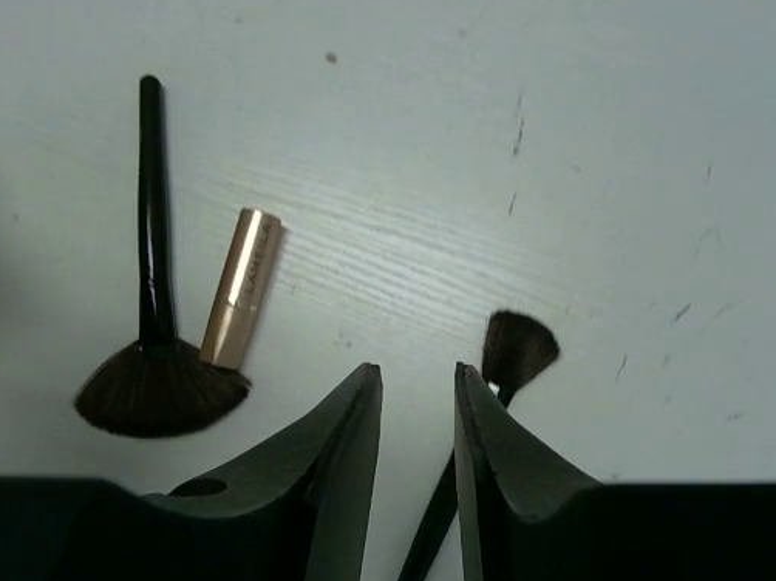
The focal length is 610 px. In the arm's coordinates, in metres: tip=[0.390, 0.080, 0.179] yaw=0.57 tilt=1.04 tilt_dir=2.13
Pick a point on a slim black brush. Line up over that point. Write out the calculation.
Slim black brush: at (520, 346)
Going straight down, the gripper lands at: (423, 391)
Gap right in the image ≈ 0.047 m
Gap up in the image ≈ 0.022 m
Image right, in the arm's axes = (cos(yaw), sin(yaw)) = (cos(0.57), sin(0.57)) = (0.842, 0.540)
Image up, in the arm's axes = (-sin(yaw), cos(yaw)) = (-0.540, 0.842)
Move = gap right × image right + gap up × image up = 0.047 × (0.842, 0.540) + 0.022 × (-0.540, 0.842) = (0.028, 0.044) m
Target = tip + move = (0.390, 0.080) + (0.028, 0.044) = (0.418, 0.124) m
Distance to move = √(0.028² + 0.044²) = 0.052 m
Already lined up (within 0.02 m)? 0.052 ≥ 0.02, so no
